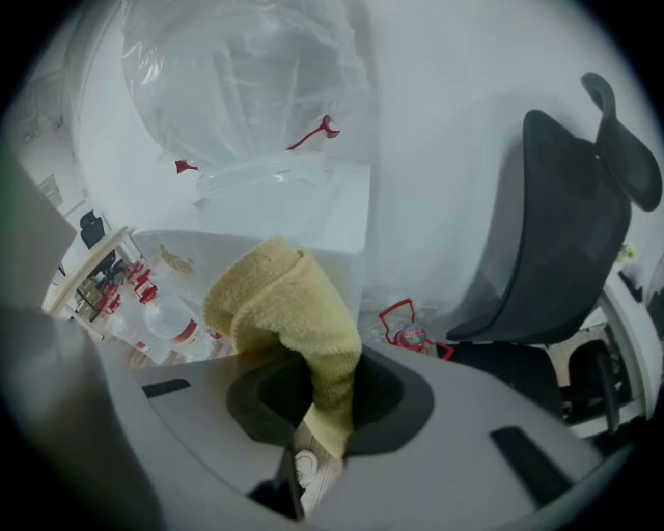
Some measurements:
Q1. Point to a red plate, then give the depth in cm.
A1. can't see any red plate

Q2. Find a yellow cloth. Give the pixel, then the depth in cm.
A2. (x=282, y=309), 6.9 cm

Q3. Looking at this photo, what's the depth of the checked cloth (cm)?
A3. not visible

